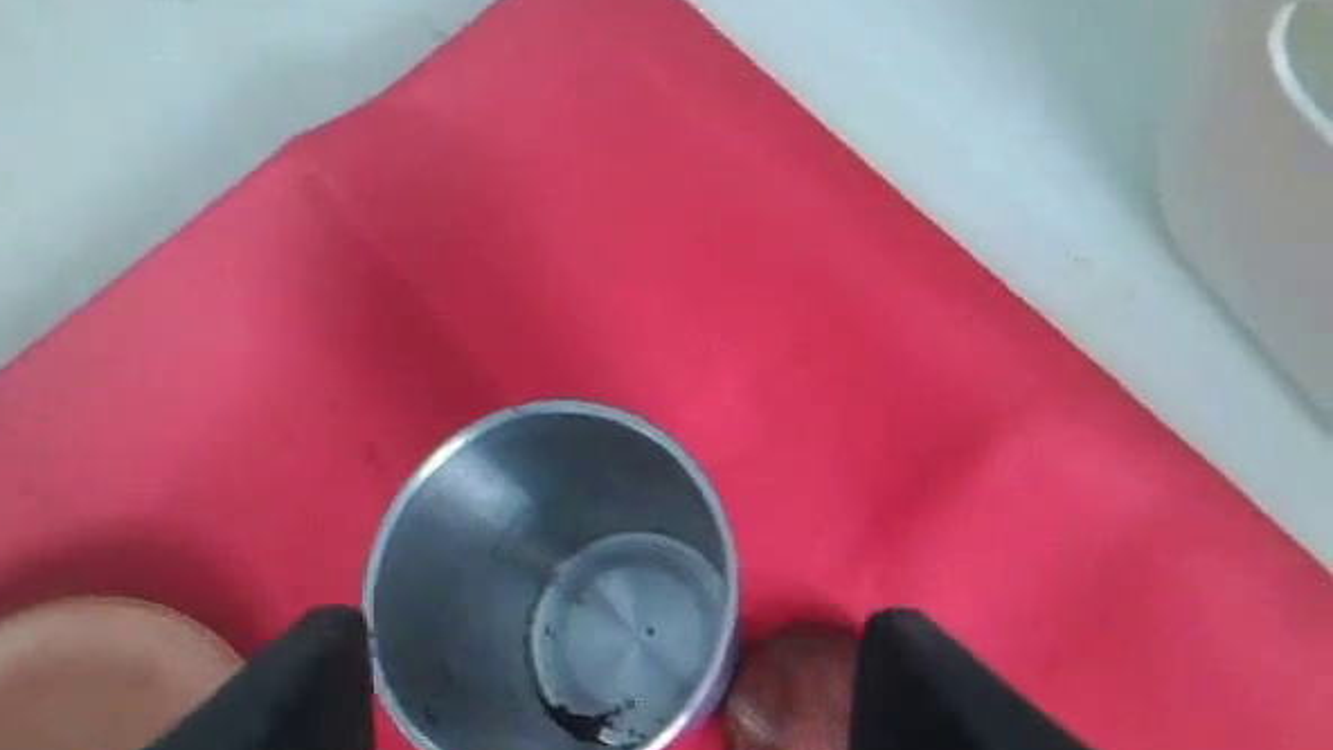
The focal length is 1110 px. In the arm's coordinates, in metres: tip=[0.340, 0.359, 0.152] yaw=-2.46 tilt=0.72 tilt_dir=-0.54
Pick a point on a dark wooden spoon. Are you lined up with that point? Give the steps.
Dark wooden spoon: at (789, 703)
Spot straight below the gripper: (788, 717)
Gap right in the image ≈ 0.000 m
Gap up in the image ≈ 0.004 m
Image right, in the arm's axes = (cos(yaw), sin(yaw)) = (cos(-2.46), sin(-2.46)) = (-0.777, -0.630)
Image up, in the arm's axes = (-sin(yaw), cos(yaw)) = (0.630, -0.777)
Move = gap right · image right + gap up · image up = 0.000 · (-0.777, -0.630) + 0.004 · (0.630, -0.777) = (0.003, -0.003) m
Goal = tip + move = (0.340, 0.359) + (0.003, -0.003) = (0.343, 0.356) m
Distance to move = √(0.003² + (-0.003)²) = 0.004 m
Lined up (within 0.02 m)? 0.004 < 0.02, so yes
